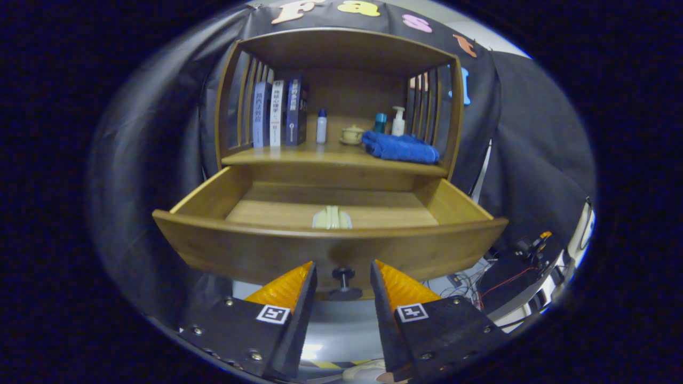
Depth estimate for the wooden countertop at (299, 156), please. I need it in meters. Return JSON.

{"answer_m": 0.374}

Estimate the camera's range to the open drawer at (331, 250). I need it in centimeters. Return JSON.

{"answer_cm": 14.5}

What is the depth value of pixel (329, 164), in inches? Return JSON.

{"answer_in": 13.3}

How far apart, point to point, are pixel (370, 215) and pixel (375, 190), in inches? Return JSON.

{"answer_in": 5.8}

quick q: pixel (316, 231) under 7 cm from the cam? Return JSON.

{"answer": false}

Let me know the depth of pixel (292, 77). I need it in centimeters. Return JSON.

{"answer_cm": 37.7}

